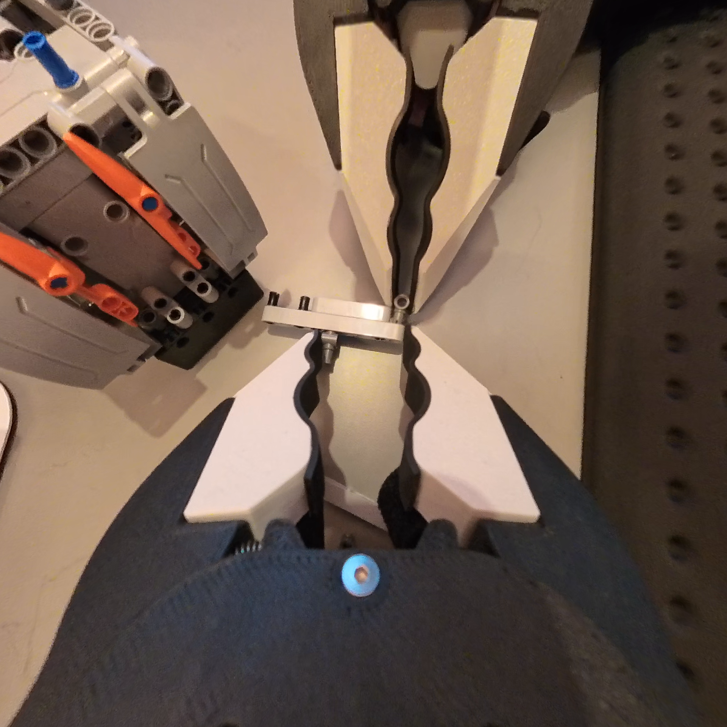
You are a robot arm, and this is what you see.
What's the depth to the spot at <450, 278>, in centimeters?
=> 16.9 centimeters.
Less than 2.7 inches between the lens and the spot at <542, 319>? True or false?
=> false
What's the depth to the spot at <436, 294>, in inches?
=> Roughly 6.6 inches.
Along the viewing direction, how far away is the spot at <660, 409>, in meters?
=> Estimated at 0.134 meters.
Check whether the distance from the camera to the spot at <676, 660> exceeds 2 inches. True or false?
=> true
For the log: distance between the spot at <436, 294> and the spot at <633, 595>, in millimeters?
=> The distance is about 139 millimeters.
